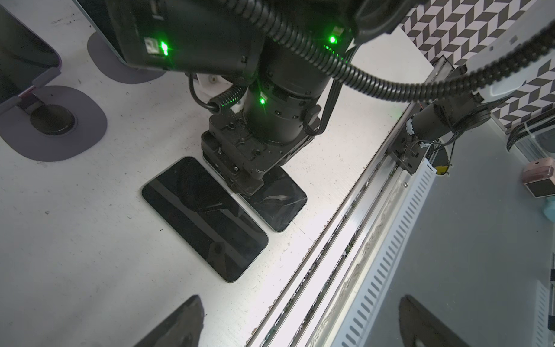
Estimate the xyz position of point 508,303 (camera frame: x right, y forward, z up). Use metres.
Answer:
(0.462, 0.341, -0.242)

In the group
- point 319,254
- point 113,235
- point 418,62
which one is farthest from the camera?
point 418,62

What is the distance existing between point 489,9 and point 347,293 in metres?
0.66

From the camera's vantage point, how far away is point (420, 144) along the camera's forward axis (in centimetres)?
38.8

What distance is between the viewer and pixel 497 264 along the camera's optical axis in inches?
14.38

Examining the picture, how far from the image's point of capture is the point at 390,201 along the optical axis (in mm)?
340

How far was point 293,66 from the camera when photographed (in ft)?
0.42

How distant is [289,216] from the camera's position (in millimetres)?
284

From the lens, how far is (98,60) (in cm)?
28.7

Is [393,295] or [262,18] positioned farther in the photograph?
[393,295]

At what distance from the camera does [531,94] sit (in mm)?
460

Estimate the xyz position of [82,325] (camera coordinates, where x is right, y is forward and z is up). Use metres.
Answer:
(-0.183, 0.199, -0.134)

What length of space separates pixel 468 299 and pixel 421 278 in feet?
0.37

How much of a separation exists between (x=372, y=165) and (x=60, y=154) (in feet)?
1.38

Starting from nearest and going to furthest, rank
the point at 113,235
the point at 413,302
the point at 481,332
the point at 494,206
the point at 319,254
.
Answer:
the point at 413,302 < the point at 113,235 < the point at 319,254 < the point at 481,332 < the point at 494,206

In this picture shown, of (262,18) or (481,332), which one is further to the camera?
(481,332)

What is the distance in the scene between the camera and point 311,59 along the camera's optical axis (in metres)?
0.10

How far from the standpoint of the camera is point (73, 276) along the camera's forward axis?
21.1 centimetres

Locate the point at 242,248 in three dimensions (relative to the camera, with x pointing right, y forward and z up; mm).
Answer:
(-42, 254, -90)

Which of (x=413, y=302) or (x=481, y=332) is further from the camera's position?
(x=481, y=332)

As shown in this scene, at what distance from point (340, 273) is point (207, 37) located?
0.29 meters

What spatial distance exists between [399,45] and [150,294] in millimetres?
662

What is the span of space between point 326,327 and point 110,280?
9.91 inches
